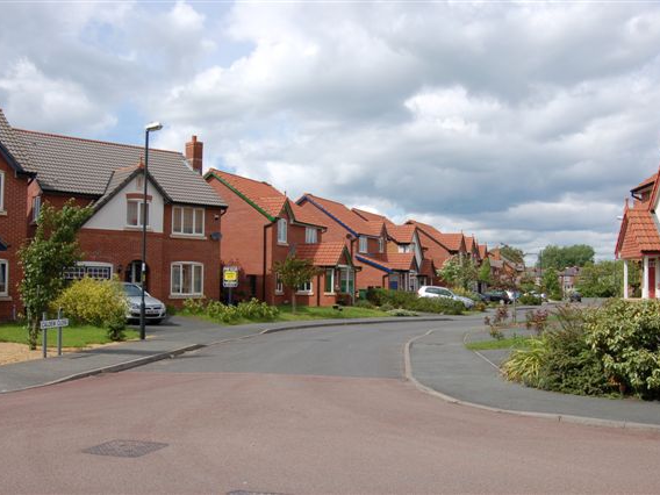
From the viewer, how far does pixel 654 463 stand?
26.3 feet

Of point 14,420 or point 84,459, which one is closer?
point 84,459

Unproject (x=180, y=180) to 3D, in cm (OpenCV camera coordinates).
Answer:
(-830, -372, 3896)

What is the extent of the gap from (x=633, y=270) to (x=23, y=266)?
34.6 m

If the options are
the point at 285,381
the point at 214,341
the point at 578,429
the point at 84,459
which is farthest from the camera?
the point at 214,341

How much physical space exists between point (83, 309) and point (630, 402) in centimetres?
1946

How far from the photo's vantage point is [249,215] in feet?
147

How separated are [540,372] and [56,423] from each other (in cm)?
891

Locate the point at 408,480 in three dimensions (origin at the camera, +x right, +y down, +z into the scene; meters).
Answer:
(0.79, 2.35, 7.04)

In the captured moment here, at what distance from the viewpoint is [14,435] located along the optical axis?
9549 mm

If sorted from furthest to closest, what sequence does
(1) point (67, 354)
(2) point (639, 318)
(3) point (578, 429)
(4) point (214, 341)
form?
(4) point (214, 341), (1) point (67, 354), (2) point (639, 318), (3) point (578, 429)

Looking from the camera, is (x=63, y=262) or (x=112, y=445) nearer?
(x=112, y=445)

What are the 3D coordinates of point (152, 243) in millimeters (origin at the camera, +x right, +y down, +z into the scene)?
(-8774, -201, 34714)

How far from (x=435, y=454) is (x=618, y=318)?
625cm

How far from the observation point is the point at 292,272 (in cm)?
3882

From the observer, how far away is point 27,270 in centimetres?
1986

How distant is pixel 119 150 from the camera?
3983 centimetres

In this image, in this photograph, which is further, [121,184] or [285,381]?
[121,184]

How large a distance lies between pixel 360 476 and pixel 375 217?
70.6m

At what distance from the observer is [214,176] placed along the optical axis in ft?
154

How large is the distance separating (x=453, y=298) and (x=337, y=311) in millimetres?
14972

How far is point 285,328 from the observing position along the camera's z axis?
3213cm

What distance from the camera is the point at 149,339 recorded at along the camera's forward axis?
24.4m
